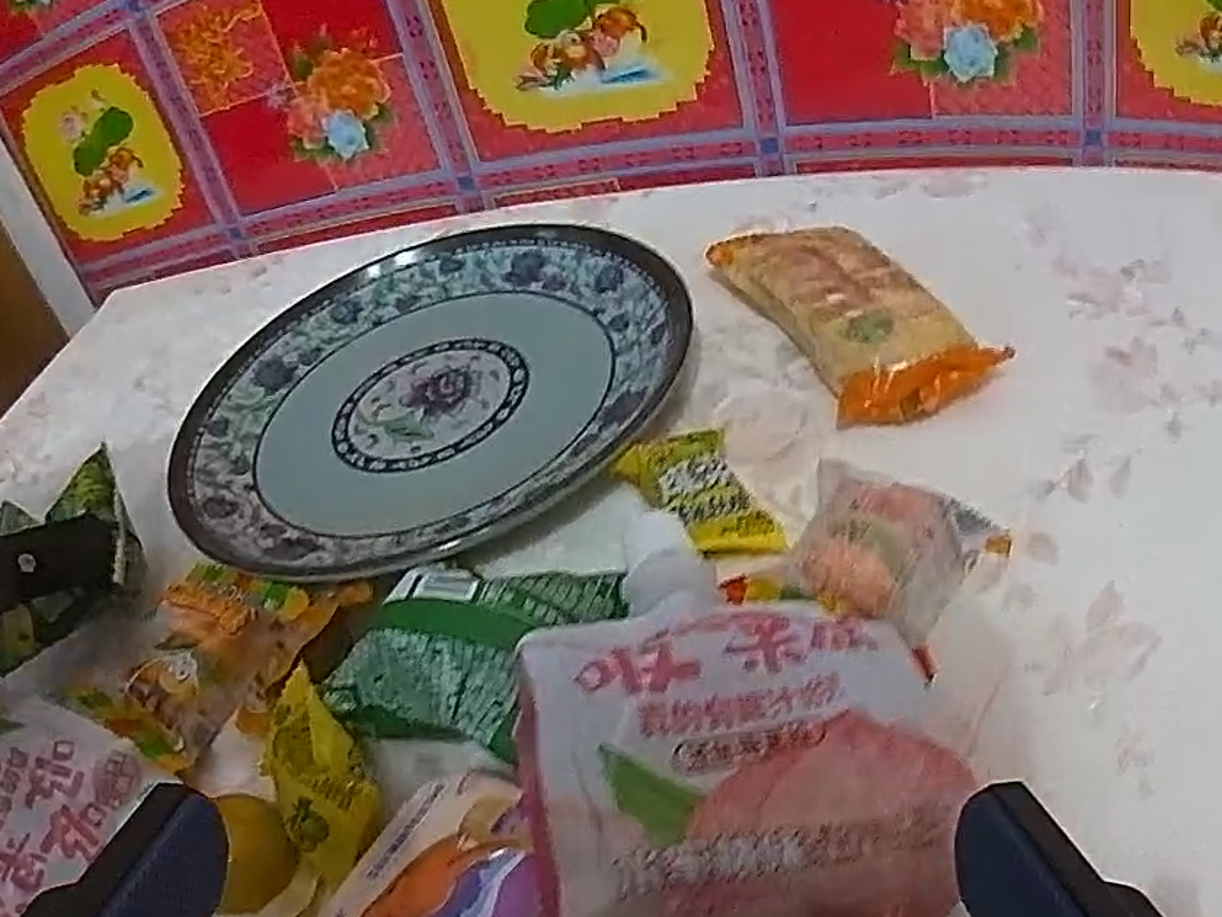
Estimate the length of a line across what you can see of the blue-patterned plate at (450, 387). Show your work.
Actual size: about 17.2 cm
Edge pixels: (182, 525), (678, 277)
Size in pixels = sqrt((678 - 182)^2 + (525 - 277)^2) = 555 px
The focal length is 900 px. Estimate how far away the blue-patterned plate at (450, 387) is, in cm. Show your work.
Distance from the camera = focal length * actual size / size in pixels = 900 * 17.2 / 555 = 27.9 cm
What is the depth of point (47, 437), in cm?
35.8
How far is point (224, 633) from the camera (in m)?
0.21
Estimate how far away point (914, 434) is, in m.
0.23
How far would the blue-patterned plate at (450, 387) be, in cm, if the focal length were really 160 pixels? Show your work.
Distance from the camera = focal length * actual size / size in pixels = 160 * 17.2 / 555 = 5.0 cm
